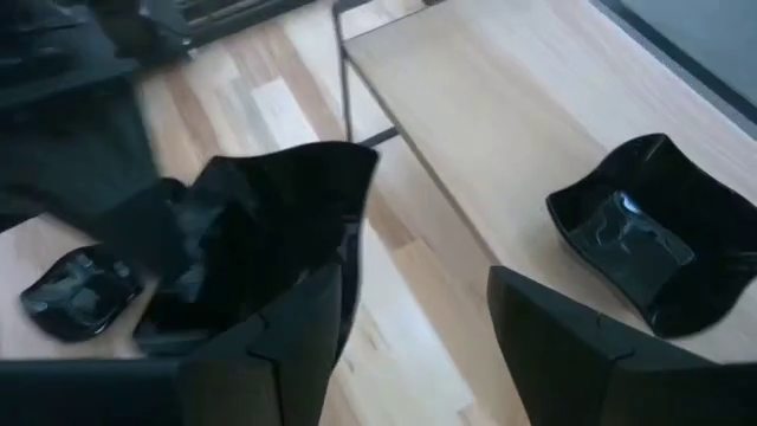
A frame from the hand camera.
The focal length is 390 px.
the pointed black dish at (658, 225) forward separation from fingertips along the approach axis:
4.0 in
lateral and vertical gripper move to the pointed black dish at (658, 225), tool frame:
right by 5.7 in; down by 1.0 in
